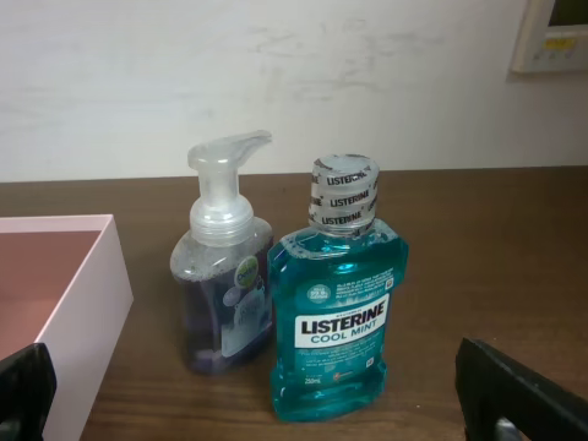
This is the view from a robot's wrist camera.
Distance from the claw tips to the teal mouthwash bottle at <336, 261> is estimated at 0.115 m.
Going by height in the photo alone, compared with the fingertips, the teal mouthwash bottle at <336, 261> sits higher.
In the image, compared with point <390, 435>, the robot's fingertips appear higher.
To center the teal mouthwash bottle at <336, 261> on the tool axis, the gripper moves 0.046 m right and 0.031 m down.
